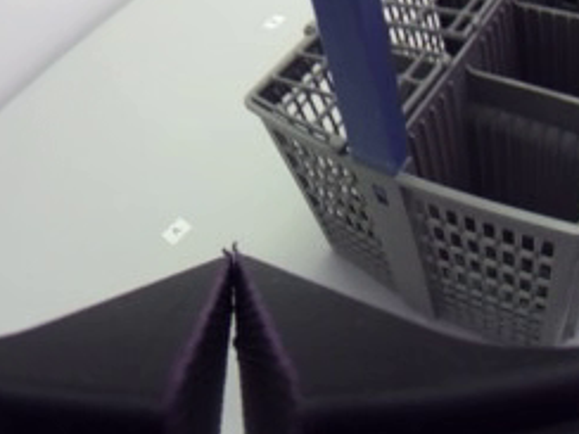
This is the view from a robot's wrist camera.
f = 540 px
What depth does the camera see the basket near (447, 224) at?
7.2 inches
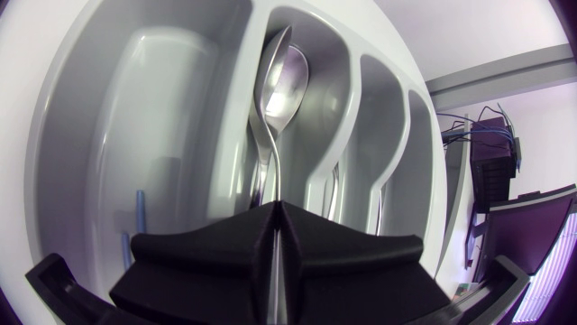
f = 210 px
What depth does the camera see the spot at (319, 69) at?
4.9 inches
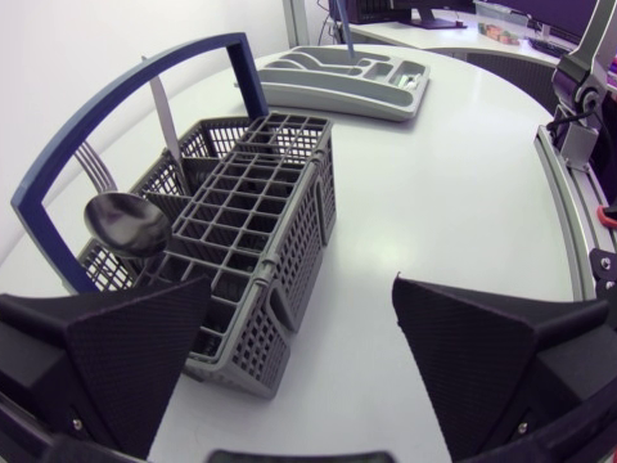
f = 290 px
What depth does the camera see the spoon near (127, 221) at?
4.6 inches
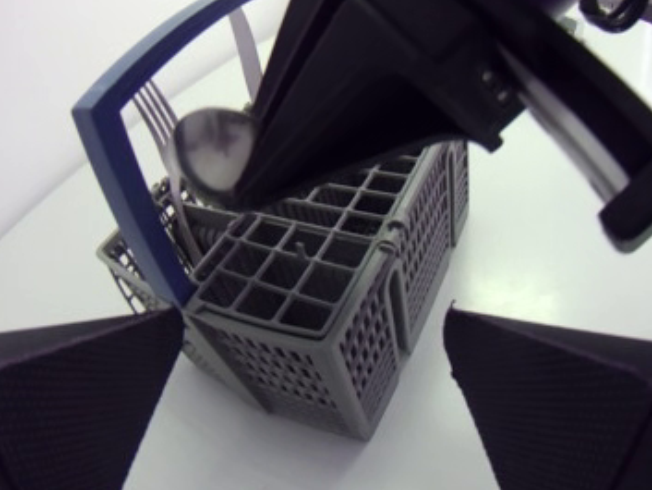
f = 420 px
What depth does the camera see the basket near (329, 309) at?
5.9 inches
